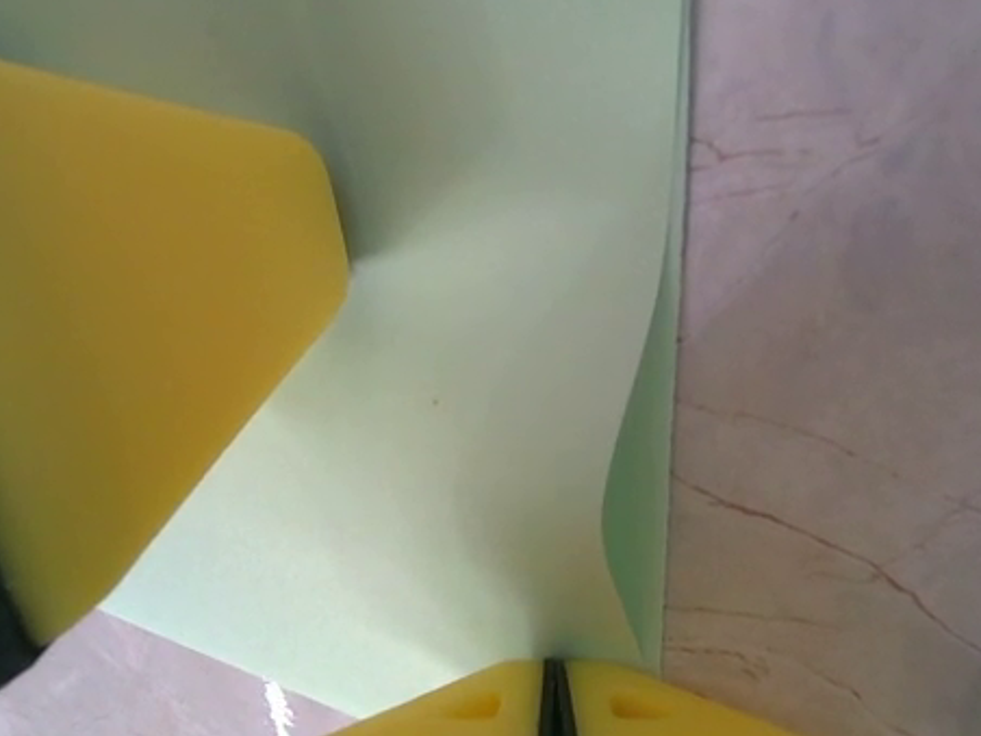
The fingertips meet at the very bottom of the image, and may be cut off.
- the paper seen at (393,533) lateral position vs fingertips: 0.7in to the left
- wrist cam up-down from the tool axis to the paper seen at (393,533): 0.6in up
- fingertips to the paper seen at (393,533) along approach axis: 0.4in
